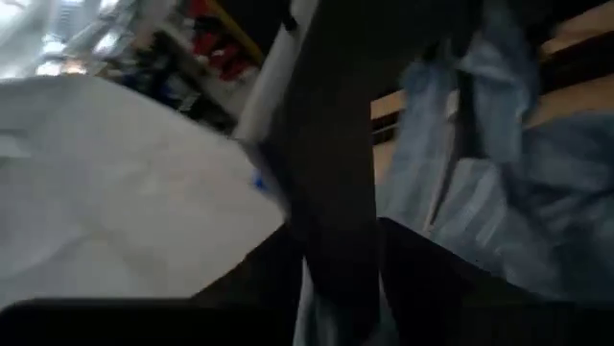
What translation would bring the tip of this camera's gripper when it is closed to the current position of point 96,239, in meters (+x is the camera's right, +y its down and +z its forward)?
(-0.305, 0.068, 0.316)

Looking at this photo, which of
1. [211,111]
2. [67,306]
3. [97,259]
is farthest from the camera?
[211,111]

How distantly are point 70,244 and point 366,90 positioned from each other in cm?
47.2

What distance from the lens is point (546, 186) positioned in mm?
297

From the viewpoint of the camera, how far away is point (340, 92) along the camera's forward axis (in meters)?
0.082

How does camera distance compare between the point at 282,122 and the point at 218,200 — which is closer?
the point at 282,122

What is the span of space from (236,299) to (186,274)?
50.4cm

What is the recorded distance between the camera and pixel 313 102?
3.06 inches

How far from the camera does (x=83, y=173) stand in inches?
16.93

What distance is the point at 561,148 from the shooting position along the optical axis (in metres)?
0.301

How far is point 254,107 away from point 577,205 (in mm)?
338

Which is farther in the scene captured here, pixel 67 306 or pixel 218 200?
pixel 218 200

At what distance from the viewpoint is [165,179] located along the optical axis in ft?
1.667

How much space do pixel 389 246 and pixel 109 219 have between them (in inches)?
18.52

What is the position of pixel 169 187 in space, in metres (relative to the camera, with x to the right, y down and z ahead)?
(-0.230, 0.019, 0.509)

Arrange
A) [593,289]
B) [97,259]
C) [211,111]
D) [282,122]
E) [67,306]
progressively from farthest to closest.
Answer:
1. [211,111]
2. [97,259]
3. [593,289]
4. [282,122]
5. [67,306]

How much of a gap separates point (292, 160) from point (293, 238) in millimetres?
22

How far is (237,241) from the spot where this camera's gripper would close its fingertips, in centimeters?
49.9

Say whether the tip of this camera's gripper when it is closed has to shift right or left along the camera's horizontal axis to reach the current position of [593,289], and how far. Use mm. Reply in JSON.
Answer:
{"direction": "right", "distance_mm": 214}

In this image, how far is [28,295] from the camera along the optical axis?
36.6 cm

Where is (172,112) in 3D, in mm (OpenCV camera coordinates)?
(-243, -112, 547)

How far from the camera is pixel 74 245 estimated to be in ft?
1.334

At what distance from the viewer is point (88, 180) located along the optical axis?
0.433 metres

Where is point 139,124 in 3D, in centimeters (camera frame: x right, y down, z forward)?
(-27.6, -8.4, 50.2)

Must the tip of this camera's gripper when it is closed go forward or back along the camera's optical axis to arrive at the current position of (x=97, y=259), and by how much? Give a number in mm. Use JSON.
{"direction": "forward", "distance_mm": 312}

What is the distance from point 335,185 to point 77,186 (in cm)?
46.7

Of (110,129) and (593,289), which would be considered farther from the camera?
(110,129)
